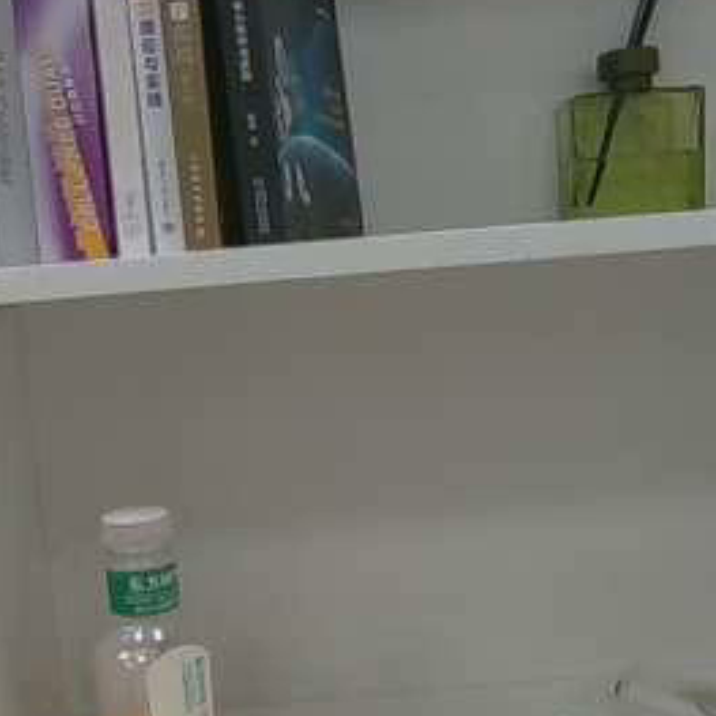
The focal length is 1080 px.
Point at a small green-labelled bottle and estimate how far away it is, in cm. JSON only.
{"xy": [657, 159], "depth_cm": 73.0}
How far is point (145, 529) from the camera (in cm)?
53.9
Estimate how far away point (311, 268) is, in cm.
49.8
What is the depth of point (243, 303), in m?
0.77
